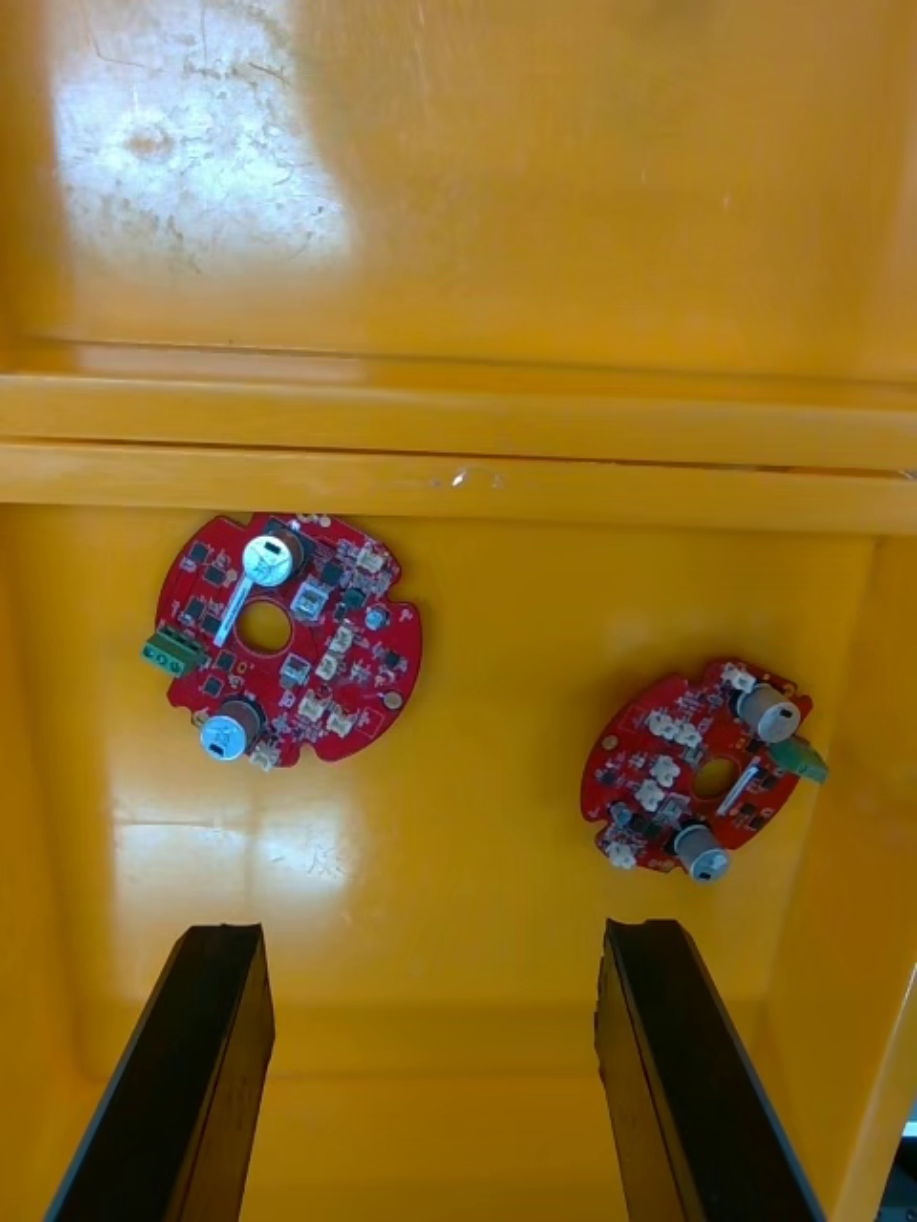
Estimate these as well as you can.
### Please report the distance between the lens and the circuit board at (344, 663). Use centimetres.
25.4 cm

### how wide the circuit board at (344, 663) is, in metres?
0.090 m

